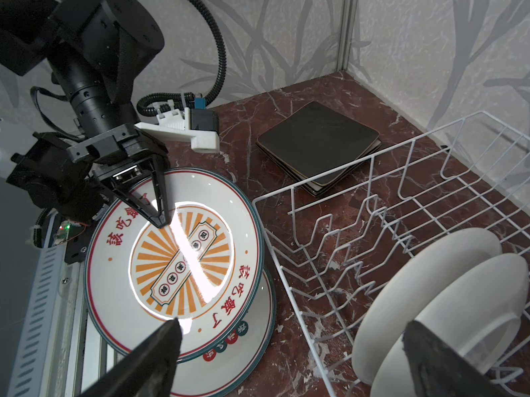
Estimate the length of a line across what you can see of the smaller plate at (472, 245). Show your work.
True span ~ 16.6 cm
Opposite edges: (351, 360), (482, 229)
Span in pixels = sqrt((482 - 351)**2 + (360 - 229)**2) = 185 px
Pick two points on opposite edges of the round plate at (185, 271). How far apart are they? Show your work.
True span ~ 19.9 cm
Opposite edges: (89, 251), (260, 276)
Span in pixels = sqrt((260 - 89)**2 + (276 - 251)**2) = 173 px
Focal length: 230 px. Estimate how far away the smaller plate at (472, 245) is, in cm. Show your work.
Depth = focal length * true span / span in pixels = 230 * 16.6 / 185 = 20.6 cm
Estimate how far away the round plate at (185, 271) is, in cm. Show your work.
Depth = focal length * true span / span in pixels = 230 * 19.9 / 173 = 26.5 cm
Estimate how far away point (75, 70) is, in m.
0.24
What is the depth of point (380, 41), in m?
0.64
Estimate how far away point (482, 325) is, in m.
0.18
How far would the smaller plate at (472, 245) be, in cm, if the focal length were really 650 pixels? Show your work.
Depth = focal length * true span / span in pixels = 650 * 16.6 / 185 = 58.3 cm
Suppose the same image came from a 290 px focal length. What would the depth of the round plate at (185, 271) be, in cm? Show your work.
Depth = focal length * true span / span in pixels = 290 * 19.9 / 173 = 33.4 cm
